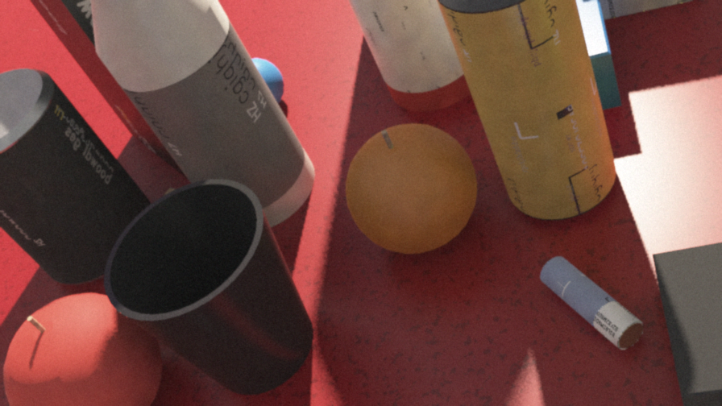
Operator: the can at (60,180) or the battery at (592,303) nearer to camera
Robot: the battery
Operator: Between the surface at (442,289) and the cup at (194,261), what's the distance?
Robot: 12.1 centimetres
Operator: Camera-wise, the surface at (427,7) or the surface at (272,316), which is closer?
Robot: the surface at (272,316)
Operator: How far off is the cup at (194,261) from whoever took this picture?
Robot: 43.3 centimetres
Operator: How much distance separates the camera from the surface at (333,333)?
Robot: 43.2 centimetres
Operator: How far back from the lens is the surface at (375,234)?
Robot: 42.0 centimetres
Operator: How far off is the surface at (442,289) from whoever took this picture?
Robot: 42.6 centimetres
